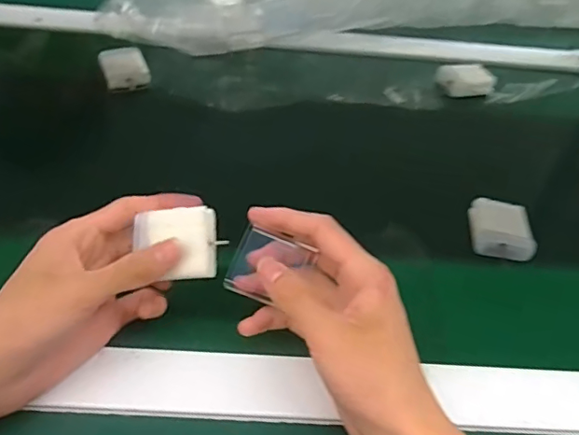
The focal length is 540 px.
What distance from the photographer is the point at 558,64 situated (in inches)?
25.68

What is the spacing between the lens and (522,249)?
1.360 feet

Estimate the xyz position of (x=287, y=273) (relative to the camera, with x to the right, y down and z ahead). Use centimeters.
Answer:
(-0.1, 3.2, 30.8)

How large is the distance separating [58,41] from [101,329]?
0.69m

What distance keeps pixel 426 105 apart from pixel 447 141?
0.884ft

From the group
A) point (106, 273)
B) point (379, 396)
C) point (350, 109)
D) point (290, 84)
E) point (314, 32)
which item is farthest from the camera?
point (350, 109)

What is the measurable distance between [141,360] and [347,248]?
14.7 centimetres

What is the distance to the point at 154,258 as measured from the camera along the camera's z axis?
303 millimetres

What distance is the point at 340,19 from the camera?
0.61 metres

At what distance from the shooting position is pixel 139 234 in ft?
1.06

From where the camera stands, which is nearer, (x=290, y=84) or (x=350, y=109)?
(x=290, y=84)

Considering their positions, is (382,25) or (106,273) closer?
(106,273)

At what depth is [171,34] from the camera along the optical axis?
1.926ft

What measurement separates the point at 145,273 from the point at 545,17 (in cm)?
63.5

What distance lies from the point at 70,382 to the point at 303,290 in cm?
14.9

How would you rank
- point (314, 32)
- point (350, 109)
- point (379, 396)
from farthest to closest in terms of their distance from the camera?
point (350, 109), point (314, 32), point (379, 396)

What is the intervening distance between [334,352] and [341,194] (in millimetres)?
885

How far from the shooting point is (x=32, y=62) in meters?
0.89

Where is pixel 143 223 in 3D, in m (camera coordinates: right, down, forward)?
(-0.088, 0.004, 0.324)

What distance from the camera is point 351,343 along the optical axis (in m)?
0.27

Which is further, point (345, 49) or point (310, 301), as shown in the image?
point (345, 49)

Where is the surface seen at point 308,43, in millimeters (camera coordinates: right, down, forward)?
(21, -200, 616)

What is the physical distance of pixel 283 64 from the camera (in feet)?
2.19
